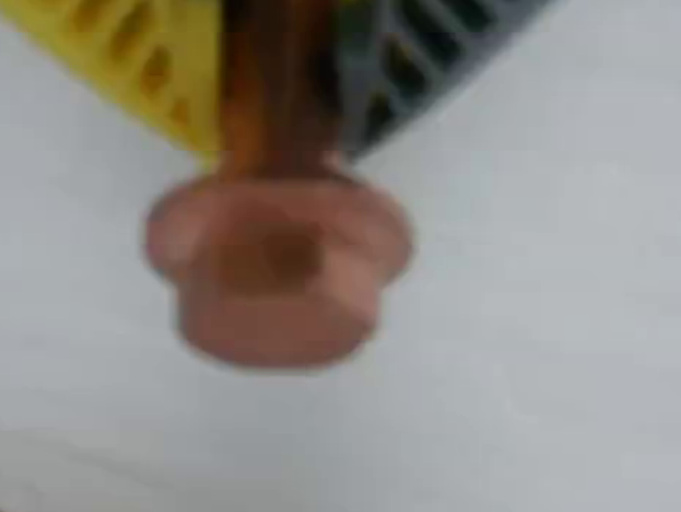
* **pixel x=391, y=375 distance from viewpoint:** 22.8 centimetres.
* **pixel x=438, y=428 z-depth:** 22.9 centimetres.
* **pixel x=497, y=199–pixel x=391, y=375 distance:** 6.9 centimetres.
